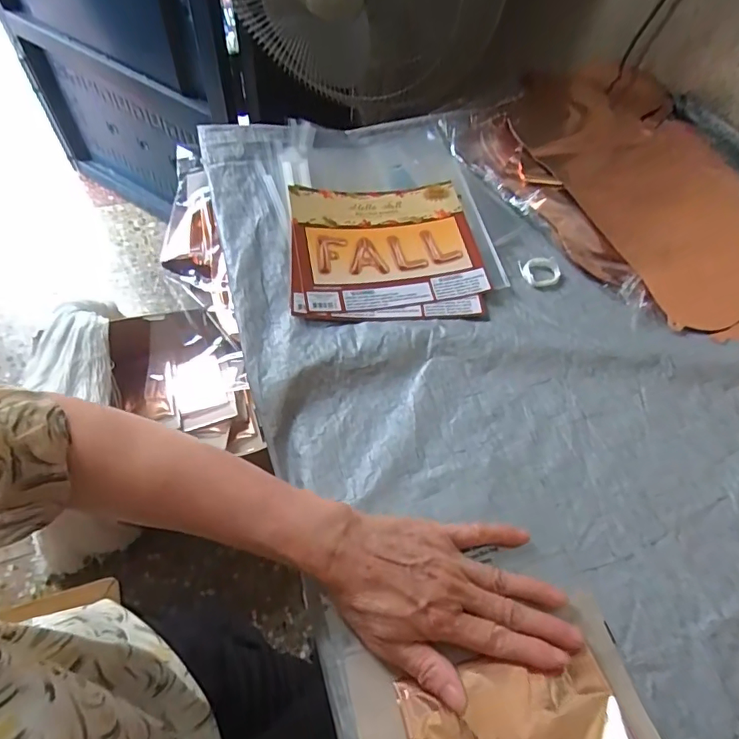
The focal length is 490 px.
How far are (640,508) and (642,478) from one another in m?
0.027

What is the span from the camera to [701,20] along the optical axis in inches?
24.85

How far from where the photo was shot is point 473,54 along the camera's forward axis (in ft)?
2.444

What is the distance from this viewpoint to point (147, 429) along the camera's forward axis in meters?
0.352

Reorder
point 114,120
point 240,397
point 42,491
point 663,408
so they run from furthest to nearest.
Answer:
point 114,120 > point 240,397 > point 663,408 > point 42,491

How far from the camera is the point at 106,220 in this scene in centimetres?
163.7

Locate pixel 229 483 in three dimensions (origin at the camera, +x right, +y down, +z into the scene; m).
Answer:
(-0.097, 0.079, 0.343)

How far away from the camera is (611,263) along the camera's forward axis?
1.744ft

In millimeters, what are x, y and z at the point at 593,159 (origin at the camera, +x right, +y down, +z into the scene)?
(276, -259, 608)

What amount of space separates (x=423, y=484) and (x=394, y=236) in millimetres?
280

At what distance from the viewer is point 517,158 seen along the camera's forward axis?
1.950ft

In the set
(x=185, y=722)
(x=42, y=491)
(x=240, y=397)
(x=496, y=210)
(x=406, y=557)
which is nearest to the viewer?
(x=42, y=491)

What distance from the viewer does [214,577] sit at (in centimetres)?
104.9

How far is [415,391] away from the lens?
456mm

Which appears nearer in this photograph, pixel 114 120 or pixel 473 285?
pixel 473 285

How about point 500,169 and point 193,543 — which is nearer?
point 500,169

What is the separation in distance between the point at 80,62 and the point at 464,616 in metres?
1.604

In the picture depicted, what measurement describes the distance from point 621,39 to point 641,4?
0.045m

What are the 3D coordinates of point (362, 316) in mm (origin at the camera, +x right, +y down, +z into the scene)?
(-7, -53, 493)

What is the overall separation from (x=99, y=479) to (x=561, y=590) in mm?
340

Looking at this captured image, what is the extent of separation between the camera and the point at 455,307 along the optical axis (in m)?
0.500

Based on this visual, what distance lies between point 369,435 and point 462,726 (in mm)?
219

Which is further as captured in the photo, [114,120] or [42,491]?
[114,120]
